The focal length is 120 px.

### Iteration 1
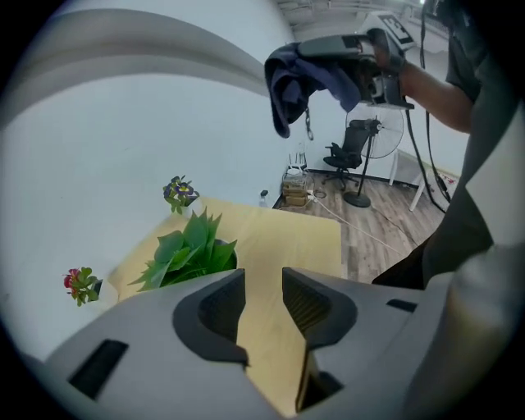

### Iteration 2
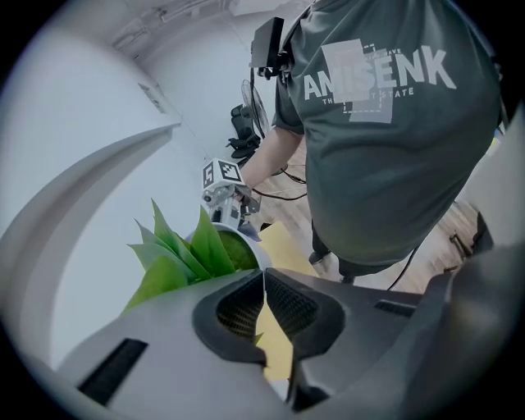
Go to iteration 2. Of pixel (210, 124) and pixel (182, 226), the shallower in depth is pixel (182, 226).
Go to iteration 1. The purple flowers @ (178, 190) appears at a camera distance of 356 millimeters.
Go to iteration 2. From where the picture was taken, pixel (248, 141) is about 1984 millimeters away.
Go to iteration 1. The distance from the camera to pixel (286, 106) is 145 millimeters.
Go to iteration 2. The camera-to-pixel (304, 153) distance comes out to 2052 millimeters.
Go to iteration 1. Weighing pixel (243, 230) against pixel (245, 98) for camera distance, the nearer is pixel (243, 230).
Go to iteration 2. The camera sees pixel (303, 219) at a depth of 1377 millimeters.
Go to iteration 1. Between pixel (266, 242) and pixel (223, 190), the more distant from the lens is pixel (223, 190).
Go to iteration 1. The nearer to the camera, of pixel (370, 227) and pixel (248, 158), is pixel (248, 158).
